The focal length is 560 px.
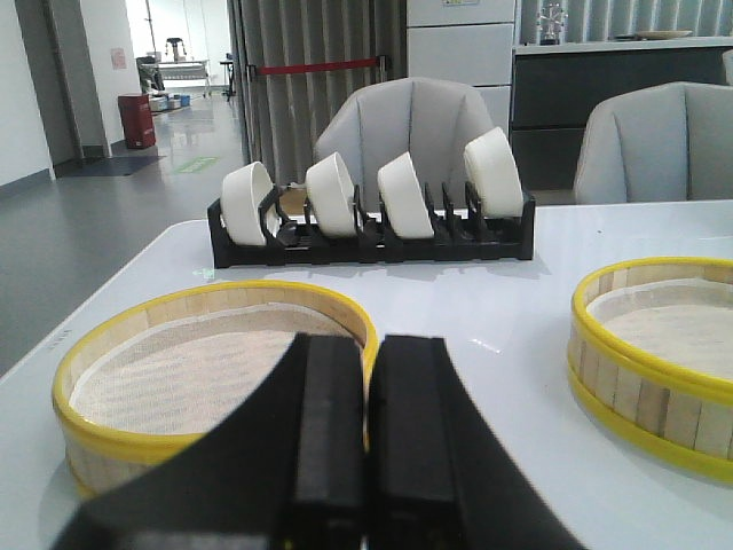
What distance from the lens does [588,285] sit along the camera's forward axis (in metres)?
0.478

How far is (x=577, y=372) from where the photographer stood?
42.9cm

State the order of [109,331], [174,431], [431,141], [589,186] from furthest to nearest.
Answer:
[431,141]
[589,186]
[109,331]
[174,431]

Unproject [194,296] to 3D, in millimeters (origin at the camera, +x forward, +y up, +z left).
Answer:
(497, -41, 153)

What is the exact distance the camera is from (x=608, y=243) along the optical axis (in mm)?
750

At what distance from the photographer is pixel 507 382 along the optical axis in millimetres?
461

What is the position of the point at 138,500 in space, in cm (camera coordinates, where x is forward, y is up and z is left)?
(6.4, -2.8, 2.6)

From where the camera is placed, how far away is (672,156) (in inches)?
41.66

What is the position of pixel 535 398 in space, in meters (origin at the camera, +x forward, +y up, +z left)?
(0.439, -0.116, -0.131)

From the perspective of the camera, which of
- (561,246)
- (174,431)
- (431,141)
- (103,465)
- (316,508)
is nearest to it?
(316,508)

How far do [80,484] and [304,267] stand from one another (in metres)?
0.392

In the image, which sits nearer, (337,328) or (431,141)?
(337,328)

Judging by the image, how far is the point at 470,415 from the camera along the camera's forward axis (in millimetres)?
90

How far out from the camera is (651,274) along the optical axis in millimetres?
515

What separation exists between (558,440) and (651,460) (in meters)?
0.058

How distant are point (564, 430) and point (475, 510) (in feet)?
1.208

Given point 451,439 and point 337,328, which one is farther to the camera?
point 337,328

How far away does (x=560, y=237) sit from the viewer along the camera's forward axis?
0.781 meters

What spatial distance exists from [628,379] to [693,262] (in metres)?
0.199

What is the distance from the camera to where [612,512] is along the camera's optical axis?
0.332 meters

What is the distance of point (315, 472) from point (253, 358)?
395 mm
